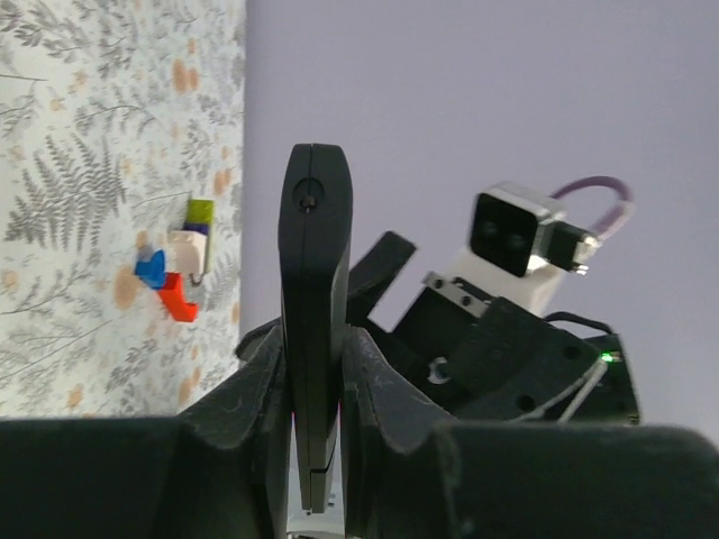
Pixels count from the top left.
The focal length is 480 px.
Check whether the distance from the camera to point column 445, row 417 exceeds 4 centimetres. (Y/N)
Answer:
Y
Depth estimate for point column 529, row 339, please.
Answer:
That's 24.0 centimetres.
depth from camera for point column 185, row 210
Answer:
Depth: 60.5 centimetres.
